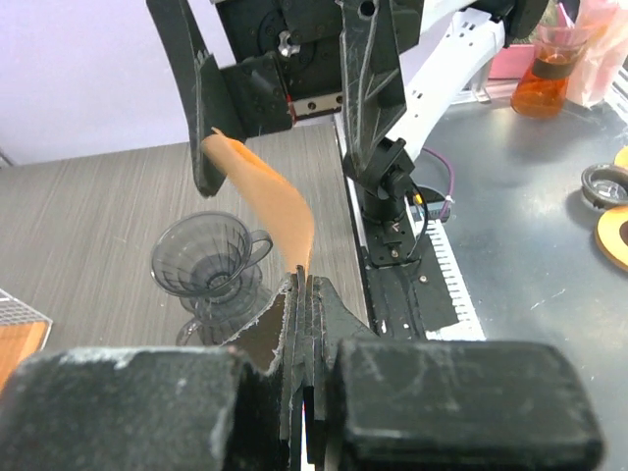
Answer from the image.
Operator: What's the depth of the spot at column 440, row 258 in this frame? (in cm)
Robot: 55.0
Operator: Of the two, the spot at column 232, row 46 and the spot at column 530, row 395, which is closest to the camera?
Robot: spot at column 530, row 395
Operator: At what distance from the camera does the spot at column 85, row 58 appear? (in cm)
Robot: 66.1
Operator: Depth of the spot at column 148, row 198 from the viewer? (in cm)
Robot: 69.4
Operator: How far back from the lens is the spot at column 292, row 93? (in cm)
Robot: 26.4
Operator: In this picture, how far from the camera is the spot at column 510, row 256? (in cm)
Robot: 54.1
